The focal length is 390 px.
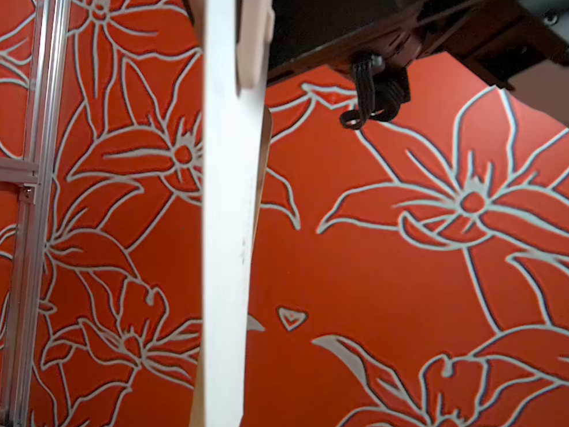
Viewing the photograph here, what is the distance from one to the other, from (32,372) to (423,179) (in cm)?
69.0

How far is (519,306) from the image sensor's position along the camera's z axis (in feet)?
1.90

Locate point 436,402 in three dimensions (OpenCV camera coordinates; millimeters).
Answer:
(208, 254, 584)

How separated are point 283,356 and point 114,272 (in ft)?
0.97

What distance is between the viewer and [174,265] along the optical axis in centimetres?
58.9

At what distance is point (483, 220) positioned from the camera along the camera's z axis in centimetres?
57.7

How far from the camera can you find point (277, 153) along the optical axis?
1.906 feet

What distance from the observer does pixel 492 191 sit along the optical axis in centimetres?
57.5

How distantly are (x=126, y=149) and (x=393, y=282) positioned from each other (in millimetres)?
439

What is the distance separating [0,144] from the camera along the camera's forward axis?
0.51 metres

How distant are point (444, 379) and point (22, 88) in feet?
2.42

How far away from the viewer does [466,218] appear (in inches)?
22.71

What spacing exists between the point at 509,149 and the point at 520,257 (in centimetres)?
13.3

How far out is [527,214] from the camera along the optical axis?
1.888ft

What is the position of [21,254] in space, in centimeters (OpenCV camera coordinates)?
(-43.1, 6.2, 56.5)

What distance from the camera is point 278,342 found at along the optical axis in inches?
23.09

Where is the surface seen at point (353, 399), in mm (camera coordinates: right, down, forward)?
(97, 260, 586)

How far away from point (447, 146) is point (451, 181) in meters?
0.04
